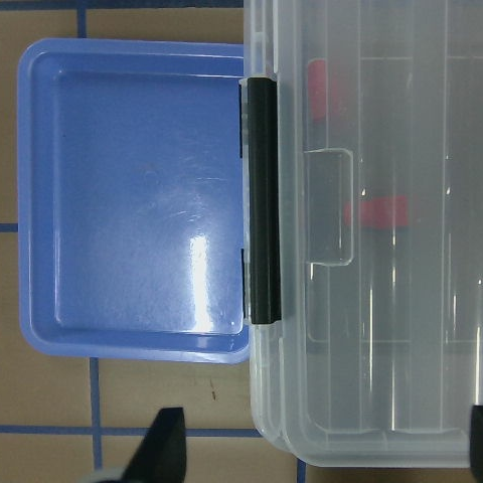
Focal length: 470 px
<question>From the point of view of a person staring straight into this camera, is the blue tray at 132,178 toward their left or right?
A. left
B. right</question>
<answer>B</answer>
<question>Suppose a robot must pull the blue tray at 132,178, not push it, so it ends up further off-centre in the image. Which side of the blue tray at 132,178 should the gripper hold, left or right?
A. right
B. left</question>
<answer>B</answer>
